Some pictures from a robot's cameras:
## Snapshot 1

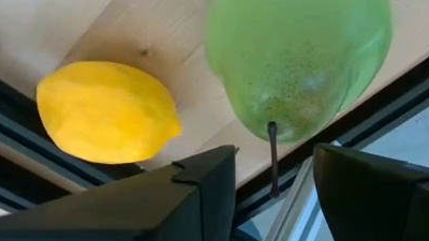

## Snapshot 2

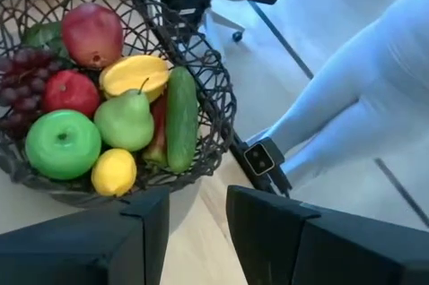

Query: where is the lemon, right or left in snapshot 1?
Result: Left.
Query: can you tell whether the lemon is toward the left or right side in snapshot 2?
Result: Left.
